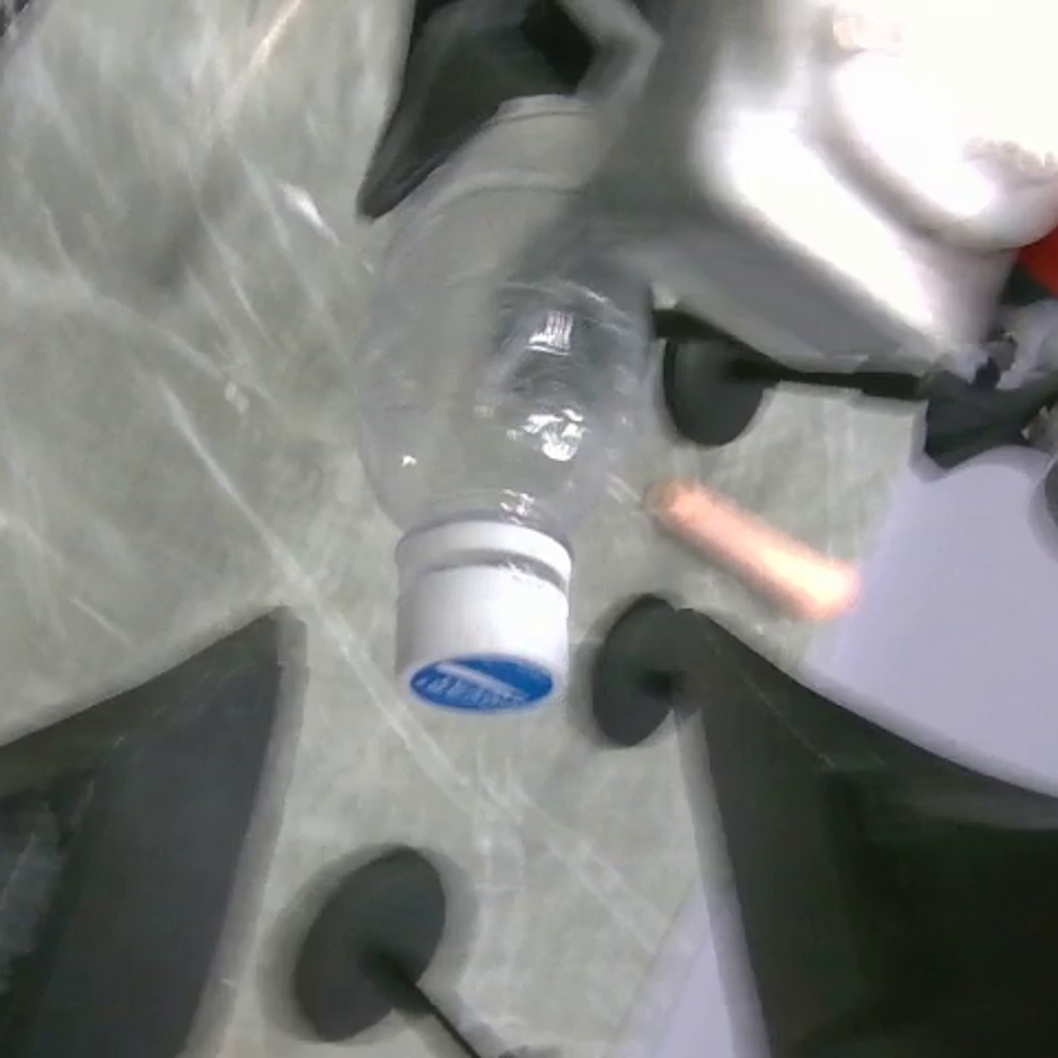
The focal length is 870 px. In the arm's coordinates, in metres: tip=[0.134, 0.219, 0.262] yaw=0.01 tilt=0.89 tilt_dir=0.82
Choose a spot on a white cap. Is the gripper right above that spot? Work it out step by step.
White cap: pixel (481, 611)
Spot straight below the gripper: (483, 631)
Error right in the picture: about -0.002 m
Error up in the picture: about 0.005 m
Picture right, in the arm's axes = (cos(yaw), sin(yaw)) = (cos(0.01), sin(0.01)) = (1.000, 0.010)
Picture up, in the arm's axes = (-sin(yaw), cos(yaw)) = (-0.010, 1.000)
Move = error right * picture right + error up * picture up = -0.002 * (1.000, 0.010) + 0.005 * (-0.010, 1.000) = (-0.002, 0.005) m
New position = tip + move = (0.134, 0.219) + (-0.002, 0.005) = (0.132, 0.224) m
Distance to move = sqrt((-0.002)^2 + 0.005^2) = 0.005 m
Lined up (within 0.02 m)? 0.005 < 0.02, so yes
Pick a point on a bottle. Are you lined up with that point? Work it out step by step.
Bottle: pixel (505, 358)
Spot straight below the gripper: (483, 631)
Error right in the picture: about 0.023 m
Error up in the picture: about 0.044 m
Picture right, in the arm's axes = (cos(yaw), sin(yaw)) = (cos(0.01), sin(0.01)) = (1.000, 0.010)
Picture up, in the arm's axes = (-sin(yaw), cos(yaw)) = (-0.010, 1.000)
Move = error right * picture right + error up * picture up = 0.023 * (1.000, 0.010) + 0.044 * (-0.010, 1.000) = (0.023, 0.044) m
New position = tip + move = (0.134, 0.219) + (0.023, 0.044) = (0.157, 0.263) m
Distance to move = sqrt(0.023^2 + 0.044^2) = 0.050 m
Lined up (within 0.02 m)? 0.050 >= 0.02, so no
